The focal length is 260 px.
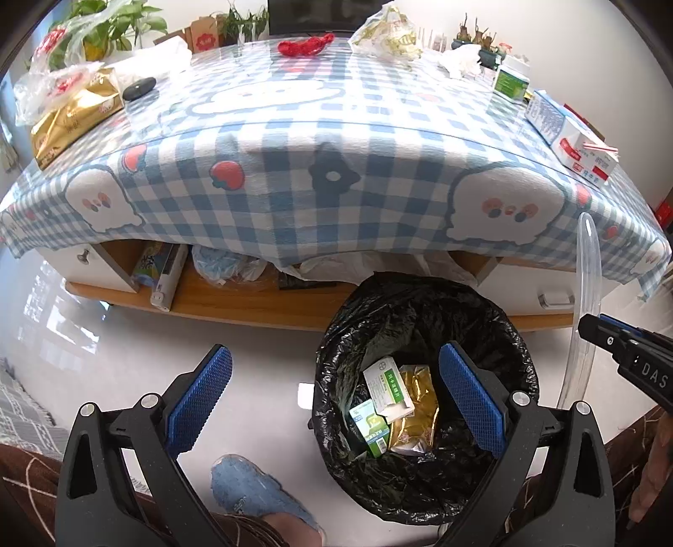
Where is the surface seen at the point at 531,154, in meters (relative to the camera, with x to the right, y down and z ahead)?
(0.152, -0.095, 0.140)

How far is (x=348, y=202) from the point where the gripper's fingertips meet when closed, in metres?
0.089

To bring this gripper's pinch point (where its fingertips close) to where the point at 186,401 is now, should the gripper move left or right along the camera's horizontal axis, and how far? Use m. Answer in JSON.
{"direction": "left", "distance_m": 0.049}

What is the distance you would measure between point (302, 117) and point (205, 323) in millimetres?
519

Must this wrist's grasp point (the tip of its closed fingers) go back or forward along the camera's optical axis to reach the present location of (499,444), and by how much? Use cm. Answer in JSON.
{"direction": "back", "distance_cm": 7.8}

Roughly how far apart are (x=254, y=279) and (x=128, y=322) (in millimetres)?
449

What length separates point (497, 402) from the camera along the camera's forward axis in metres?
0.064

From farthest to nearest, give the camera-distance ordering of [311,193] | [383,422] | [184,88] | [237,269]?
[383,422], [237,269], [184,88], [311,193]

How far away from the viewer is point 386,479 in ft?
0.833

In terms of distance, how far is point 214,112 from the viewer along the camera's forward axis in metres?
0.146

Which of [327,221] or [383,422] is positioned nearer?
[327,221]

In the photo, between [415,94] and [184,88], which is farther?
[184,88]

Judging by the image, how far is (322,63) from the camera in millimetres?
230

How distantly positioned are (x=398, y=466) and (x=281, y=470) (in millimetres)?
229

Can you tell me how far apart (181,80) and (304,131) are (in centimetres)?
29.5

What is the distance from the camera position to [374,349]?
385 millimetres

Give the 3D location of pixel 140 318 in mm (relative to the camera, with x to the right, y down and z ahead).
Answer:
(-500, 108, 525)

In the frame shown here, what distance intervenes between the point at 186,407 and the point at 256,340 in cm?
47.0

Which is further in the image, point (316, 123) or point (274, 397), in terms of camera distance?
point (274, 397)

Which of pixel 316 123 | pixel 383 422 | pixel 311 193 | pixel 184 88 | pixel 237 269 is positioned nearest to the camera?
pixel 316 123

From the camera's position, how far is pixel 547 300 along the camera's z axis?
322 mm

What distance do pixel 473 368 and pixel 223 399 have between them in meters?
0.504

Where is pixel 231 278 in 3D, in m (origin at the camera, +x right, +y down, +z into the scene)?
(-0.164, 0.004, 0.389)

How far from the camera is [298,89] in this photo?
167 millimetres

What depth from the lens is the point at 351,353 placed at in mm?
284

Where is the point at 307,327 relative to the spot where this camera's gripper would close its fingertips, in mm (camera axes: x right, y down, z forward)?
(-40, 42, 257)

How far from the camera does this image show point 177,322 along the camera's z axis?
1.725 feet
